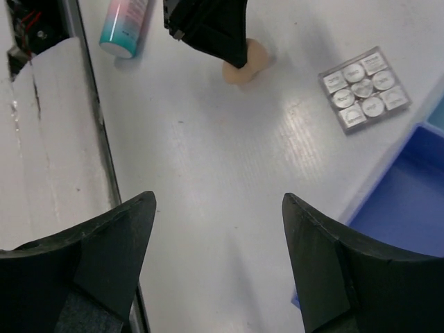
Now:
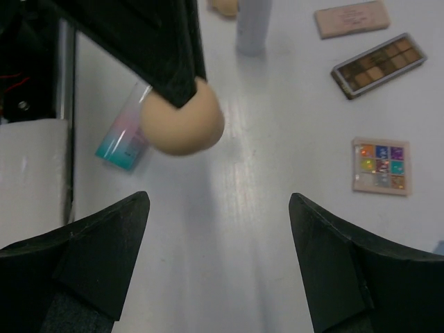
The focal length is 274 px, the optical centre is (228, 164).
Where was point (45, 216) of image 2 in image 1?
[80, 117]
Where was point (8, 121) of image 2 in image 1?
[36, 54]
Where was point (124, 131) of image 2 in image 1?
[117, 12]
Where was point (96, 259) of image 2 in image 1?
on the gripper
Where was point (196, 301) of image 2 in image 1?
[221, 146]
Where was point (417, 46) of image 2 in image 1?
out of view
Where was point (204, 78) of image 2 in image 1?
moved
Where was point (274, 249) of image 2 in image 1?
[287, 76]
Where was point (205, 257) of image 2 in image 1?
[220, 105]
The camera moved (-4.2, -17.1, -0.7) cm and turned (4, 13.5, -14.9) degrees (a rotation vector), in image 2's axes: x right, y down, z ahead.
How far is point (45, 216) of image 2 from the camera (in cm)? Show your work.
Same point in image 1: (80, 117)
Lens distortion: small
Without the rotation = (80, 117) rotated by (-4, -13.5, 14.9) degrees = (5, 79)
Parallax in y = 79 - 216 = -137 px
Pixels from centre = 79 - 164 = -85 px
Depth = (focal length · move down - pixels from centre · move ahead) / parallax = (274 · (-17.1) - (-85) · (-0.7)) / (-137) = (-4685.4 - 59.5) / (-137) = -4744.9 / (-137) = 34.6 cm
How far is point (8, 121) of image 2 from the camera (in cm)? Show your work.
Same point in image 1: (36, 54)
Lens distortion: small
Without the rotation = (36, 54) rotated by (-4, -13.5, 14.9) degrees = (-28, -7)
Parallax in y = -7 - 121 = -128 px
Pixels from centre = -7 - 164 = -171 px
Depth = (focal length · move down - pixels from centre · move ahead) / parallax = (274 · (-17.1) - (-171) · (-0.7)) / (-128) = (-4685.4 - 119.7) / (-128) = -4805.1 / (-128) = 37.5 cm
